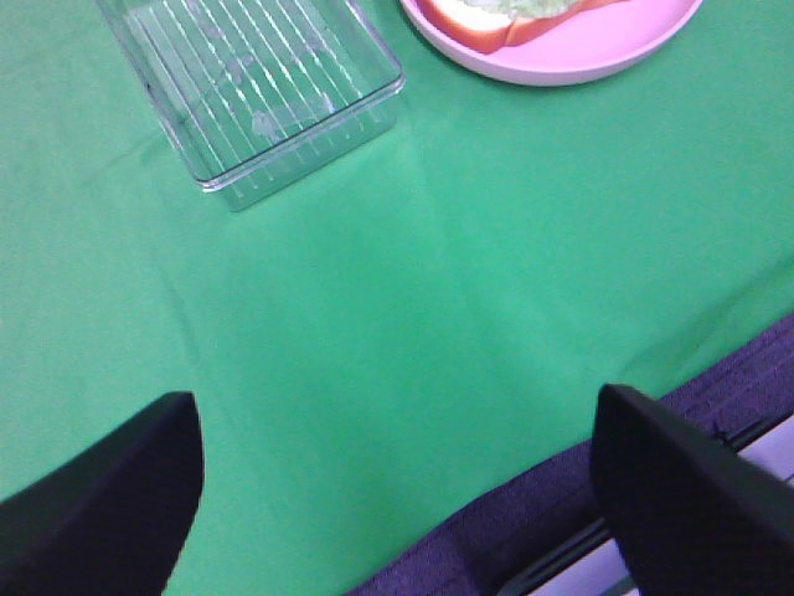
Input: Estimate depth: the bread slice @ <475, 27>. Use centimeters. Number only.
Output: 39.1
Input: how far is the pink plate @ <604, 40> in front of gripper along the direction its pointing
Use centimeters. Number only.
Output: 33.2
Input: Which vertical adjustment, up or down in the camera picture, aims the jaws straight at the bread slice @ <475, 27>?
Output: up
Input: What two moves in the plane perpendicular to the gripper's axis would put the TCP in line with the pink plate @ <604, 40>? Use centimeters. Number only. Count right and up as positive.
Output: [14.4, 7.0]
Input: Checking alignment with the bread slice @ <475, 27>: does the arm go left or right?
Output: right
